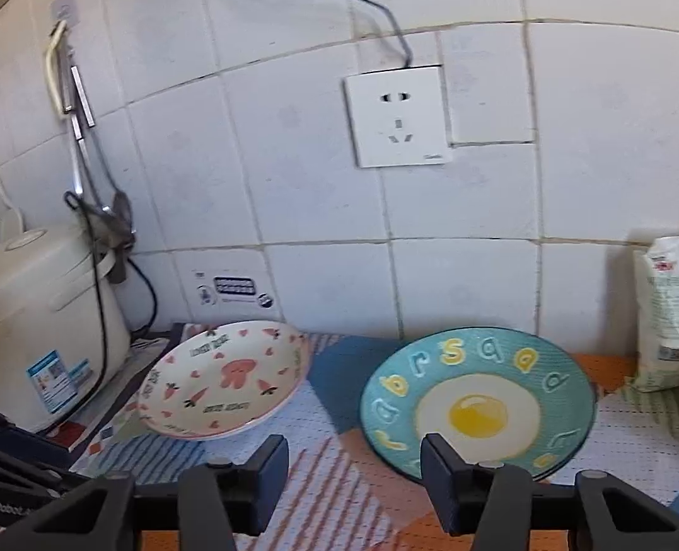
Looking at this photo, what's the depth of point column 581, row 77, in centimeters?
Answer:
33.7 cm
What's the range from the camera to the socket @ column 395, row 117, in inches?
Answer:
16.3 in
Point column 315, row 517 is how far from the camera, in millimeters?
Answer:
334 mm
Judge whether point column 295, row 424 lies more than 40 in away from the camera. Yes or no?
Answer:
no
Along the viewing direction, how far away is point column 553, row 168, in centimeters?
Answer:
38.5 cm
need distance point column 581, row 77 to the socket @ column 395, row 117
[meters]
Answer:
0.173 m
